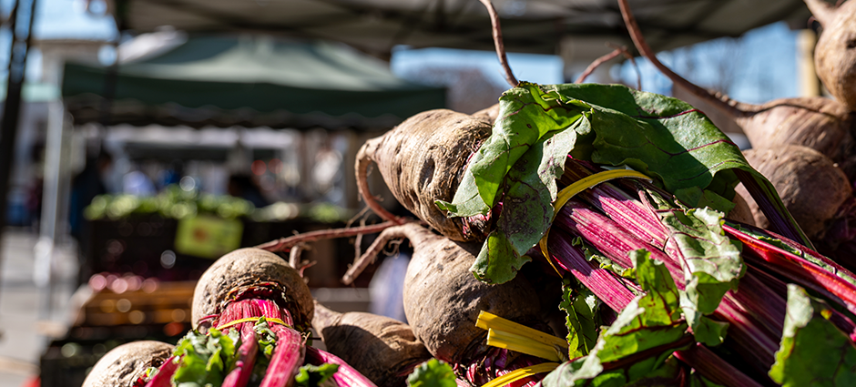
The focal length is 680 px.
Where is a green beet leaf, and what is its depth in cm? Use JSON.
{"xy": [596, 140], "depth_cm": 33.9}
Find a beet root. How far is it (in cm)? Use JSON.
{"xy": [456, 297], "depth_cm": 37.6}
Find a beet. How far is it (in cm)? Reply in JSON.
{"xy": [426, 166], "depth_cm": 38.5}
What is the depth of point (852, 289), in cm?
27.1
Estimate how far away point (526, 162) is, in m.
0.338
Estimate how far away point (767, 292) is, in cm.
27.8
